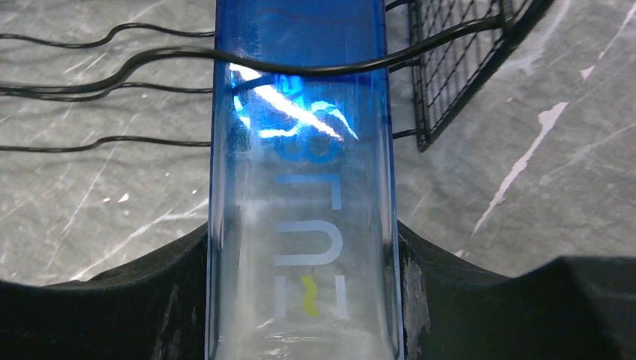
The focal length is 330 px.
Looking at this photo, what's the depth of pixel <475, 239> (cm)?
19.6 centimeters

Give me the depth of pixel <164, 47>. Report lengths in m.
0.229 meters

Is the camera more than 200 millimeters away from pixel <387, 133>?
no

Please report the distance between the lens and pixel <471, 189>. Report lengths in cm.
19.9 centimeters

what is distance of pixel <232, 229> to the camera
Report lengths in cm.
10.4 centimeters

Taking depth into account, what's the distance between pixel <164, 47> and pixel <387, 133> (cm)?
19.3 centimeters

